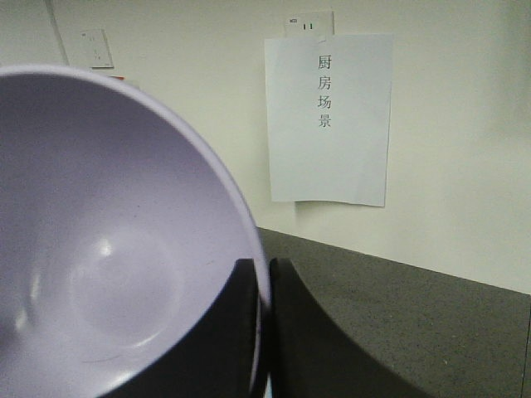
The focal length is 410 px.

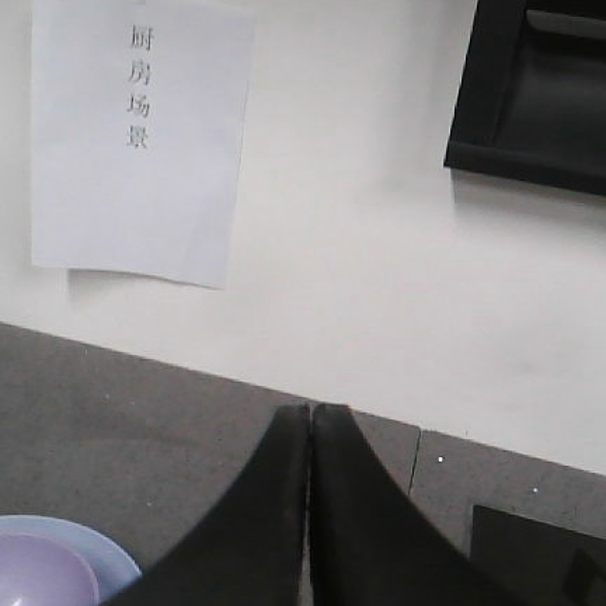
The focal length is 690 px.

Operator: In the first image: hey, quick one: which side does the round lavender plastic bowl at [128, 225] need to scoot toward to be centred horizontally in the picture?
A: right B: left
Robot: A
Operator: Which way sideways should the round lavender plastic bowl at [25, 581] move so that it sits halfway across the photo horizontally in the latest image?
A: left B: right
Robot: B
